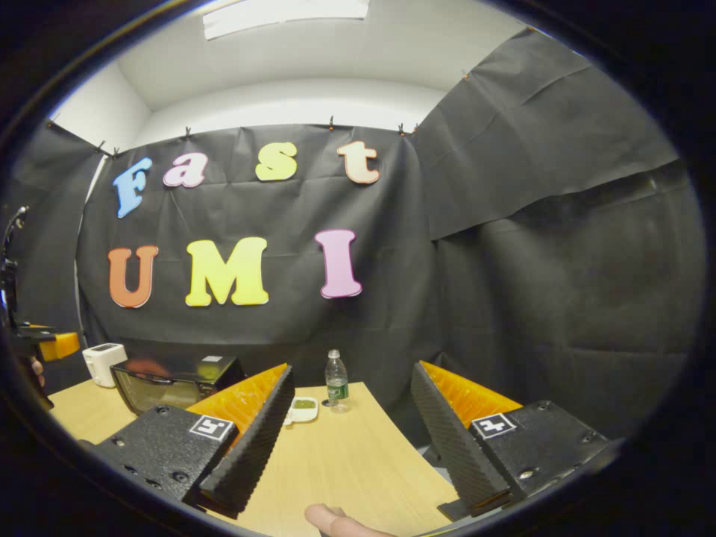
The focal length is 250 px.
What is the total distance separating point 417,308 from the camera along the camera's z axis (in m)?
1.02

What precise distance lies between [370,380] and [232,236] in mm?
910

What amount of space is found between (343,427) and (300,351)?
44.1 centimetres

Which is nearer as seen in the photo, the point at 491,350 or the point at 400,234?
the point at 491,350

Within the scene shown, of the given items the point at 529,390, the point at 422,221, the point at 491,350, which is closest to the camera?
the point at 529,390

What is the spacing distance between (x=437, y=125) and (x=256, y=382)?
51.97 inches

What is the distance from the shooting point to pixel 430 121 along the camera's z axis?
1.01 meters

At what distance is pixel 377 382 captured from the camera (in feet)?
3.04

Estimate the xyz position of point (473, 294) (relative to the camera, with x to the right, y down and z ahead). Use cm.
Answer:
(44.1, 11.1, 83.2)

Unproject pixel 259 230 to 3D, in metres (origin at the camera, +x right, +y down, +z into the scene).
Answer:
(-0.411, -0.186, 0.939)

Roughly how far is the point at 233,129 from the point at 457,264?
4.538 feet

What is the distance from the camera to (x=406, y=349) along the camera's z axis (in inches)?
38.73

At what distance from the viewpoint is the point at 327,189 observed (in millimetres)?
1034

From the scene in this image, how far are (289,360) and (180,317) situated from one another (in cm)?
50.2

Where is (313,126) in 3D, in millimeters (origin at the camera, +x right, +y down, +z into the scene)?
(-239, -907, 1110)

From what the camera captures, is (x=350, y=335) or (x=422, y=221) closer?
(x=350, y=335)

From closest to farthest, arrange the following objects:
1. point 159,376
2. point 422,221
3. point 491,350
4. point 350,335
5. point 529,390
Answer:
point 159,376 → point 529,390 → point 491,350 → point 350,335 → point 422,221

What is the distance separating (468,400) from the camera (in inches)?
3.52

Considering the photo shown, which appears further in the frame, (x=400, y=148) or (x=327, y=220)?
(x=400, y=148)

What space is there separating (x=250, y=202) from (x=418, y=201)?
2.611 feet

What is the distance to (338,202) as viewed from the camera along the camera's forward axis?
1042mm

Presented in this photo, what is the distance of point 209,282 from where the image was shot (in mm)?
835

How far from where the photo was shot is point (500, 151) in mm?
626
